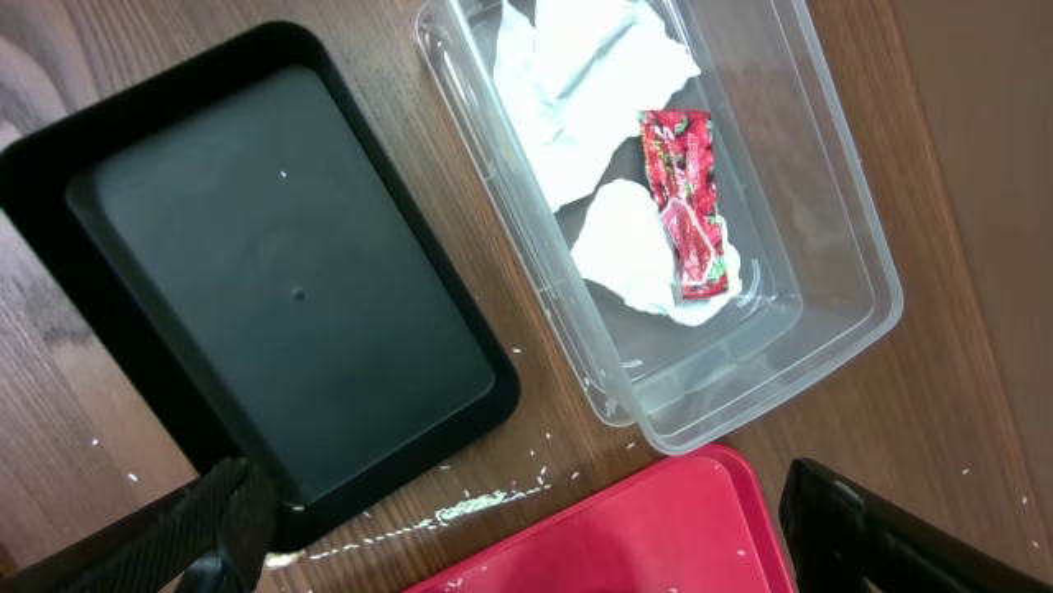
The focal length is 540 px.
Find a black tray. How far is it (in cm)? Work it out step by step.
Pixel: (206, 203)
Edges: (137, 86), (389, 490)
Apparent span = √((389 - 137)² + (490 - 86)²) = 476 px
Physical span ≈ 28.3 cm
Distance from the camera = focal length × physical span / apparent span = 540 × 28.3 / 476 = 32.1 cm
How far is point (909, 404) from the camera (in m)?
0.46
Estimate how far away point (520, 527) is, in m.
0.39
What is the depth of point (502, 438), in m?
0.38
